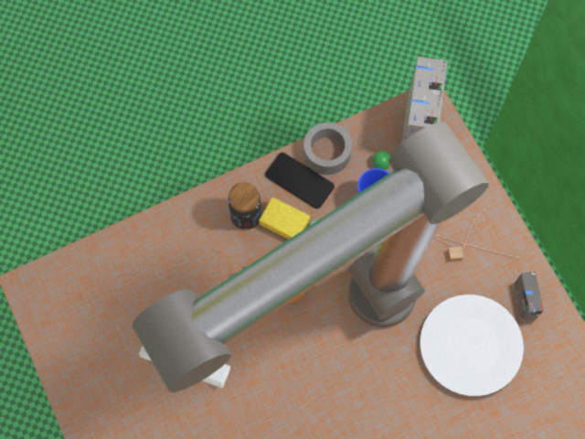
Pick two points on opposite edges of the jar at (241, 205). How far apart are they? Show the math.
Physical size ≈ 6.8 cm
Endpoints: (228, 205), (260, 205)
Size in the image = 260 - 228 = 32 px
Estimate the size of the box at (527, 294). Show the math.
Physical size ≈ 10.0 cm
Endpoints: (523, 272), (533, 319)
Size in the image = sqrt((533 - 523)^2 + (319 - 272)^2) = 48 px
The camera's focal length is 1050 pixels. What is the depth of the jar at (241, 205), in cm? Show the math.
Depth = focal length * physical size / size in the image = 1050 * 6.8 / 32 = 223.1 cm
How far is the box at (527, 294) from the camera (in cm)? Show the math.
Depth = focal length * physical size / size in the image = 1050 * 10.0 / 48 = 218.8 cm
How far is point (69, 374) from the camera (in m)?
2.173
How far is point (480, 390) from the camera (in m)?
2.143
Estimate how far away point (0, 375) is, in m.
2.879
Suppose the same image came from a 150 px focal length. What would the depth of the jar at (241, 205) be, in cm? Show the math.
Depth = focal length * physical size / size in the image = 150 * 6.8 / 32 = 31.9 cm
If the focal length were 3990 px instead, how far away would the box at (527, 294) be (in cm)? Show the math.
Depth = focal length * physical size / size in the image = 3990 * 10.0 / 48 = 831.2 cm
